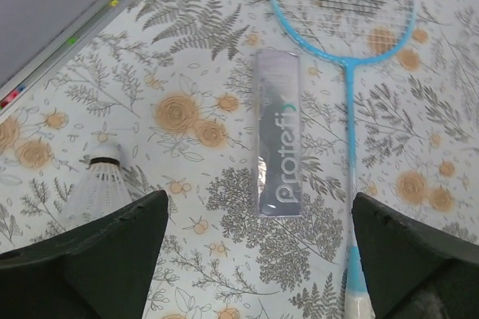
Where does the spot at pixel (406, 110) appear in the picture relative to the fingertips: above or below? The spot at pixel (406, 110) appears above the fingertips in the picture.
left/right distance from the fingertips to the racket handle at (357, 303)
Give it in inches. Roughly 3.9 inches to the right.
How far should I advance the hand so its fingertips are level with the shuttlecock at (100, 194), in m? Around 0.075 metres to go.
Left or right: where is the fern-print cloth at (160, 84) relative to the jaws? Left, that's it.
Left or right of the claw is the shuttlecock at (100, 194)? Left.
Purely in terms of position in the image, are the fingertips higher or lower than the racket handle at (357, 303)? In the image, the fingertips appear higher than the racket handle at (357, 303).
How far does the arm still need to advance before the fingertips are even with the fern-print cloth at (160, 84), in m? I'd say 0.195 metres.
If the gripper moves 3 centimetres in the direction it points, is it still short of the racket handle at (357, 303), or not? No
